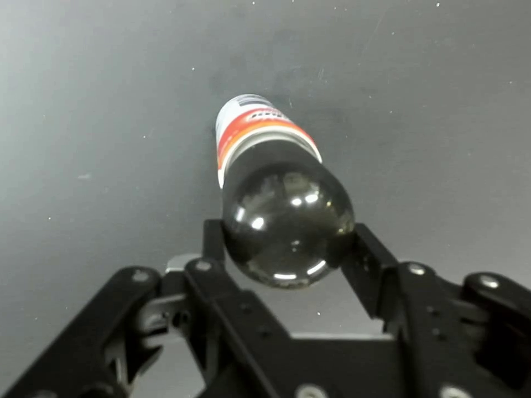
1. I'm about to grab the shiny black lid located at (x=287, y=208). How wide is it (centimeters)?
My estimate is 4.9 centimeters.
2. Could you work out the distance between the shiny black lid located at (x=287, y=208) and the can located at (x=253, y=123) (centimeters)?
approx 7.8 centimeters
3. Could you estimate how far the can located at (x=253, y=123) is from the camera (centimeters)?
I'd say 20.9 centimeters.
